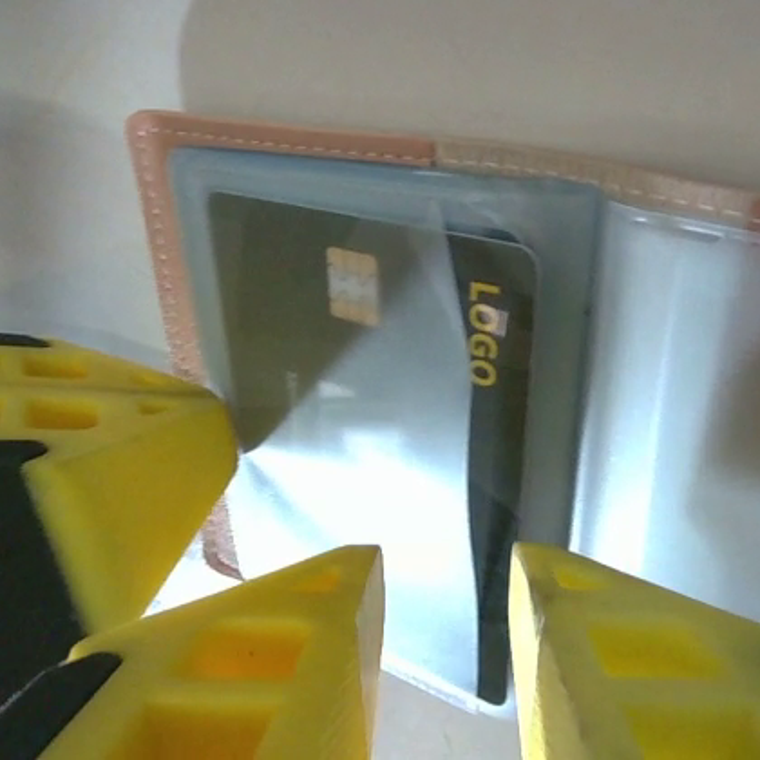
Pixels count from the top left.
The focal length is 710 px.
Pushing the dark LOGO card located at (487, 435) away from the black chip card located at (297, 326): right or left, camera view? right
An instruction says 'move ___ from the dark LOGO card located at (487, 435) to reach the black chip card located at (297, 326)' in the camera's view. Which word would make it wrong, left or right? right
